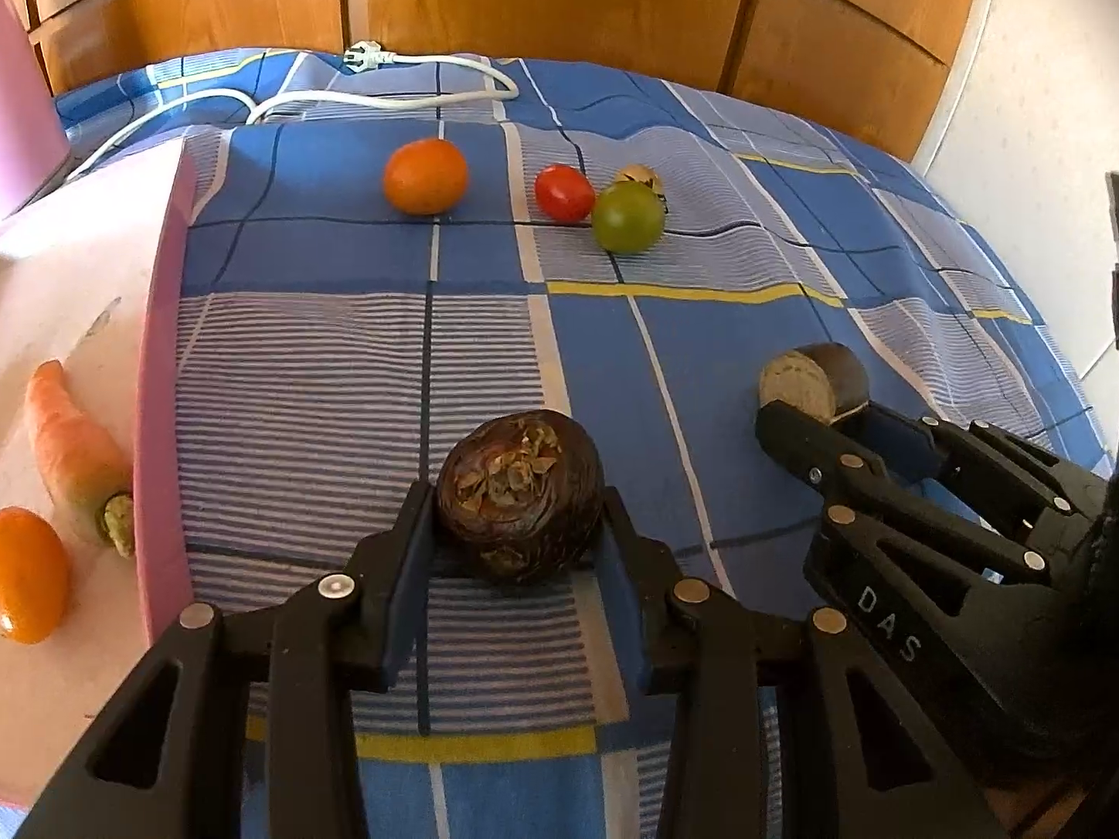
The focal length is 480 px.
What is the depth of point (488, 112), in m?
0.277
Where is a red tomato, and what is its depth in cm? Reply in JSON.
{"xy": [564, 191], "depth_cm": 20.3}
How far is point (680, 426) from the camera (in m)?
0.146
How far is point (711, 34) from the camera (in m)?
0.360
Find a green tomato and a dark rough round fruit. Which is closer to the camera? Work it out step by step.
Green tomato: pixel (629, 216), depth ≈ 18.7 cm
Dark rough round fruit: pixel (522, 484), depth ≈ 10.1 cm
Depths: 10.1 < 18.7
Answer: dark rough round fruit
